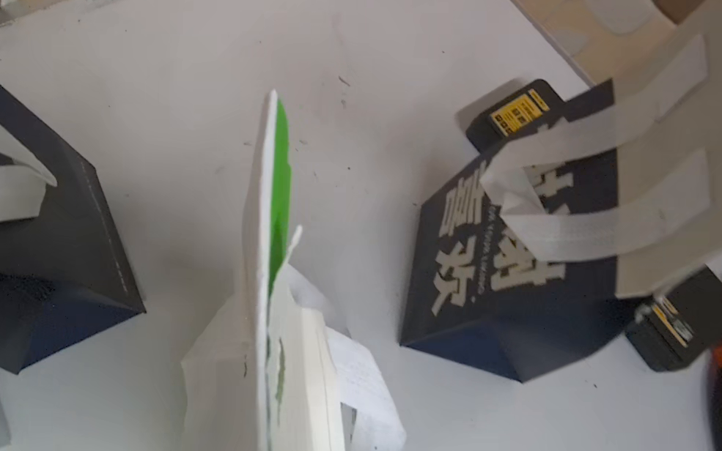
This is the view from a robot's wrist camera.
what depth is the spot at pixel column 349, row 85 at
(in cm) Depth: 47.0 centimeters.
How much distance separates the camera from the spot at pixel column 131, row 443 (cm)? 30.5 centimeters from the camera.
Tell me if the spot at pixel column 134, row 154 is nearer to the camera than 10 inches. no
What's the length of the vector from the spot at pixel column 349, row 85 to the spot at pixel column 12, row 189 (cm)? Estimated: 32.0 centimeters.
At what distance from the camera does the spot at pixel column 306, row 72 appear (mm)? The spot at pixel column 306, row 72 sits about 462 millimeters away.
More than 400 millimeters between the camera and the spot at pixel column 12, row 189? no
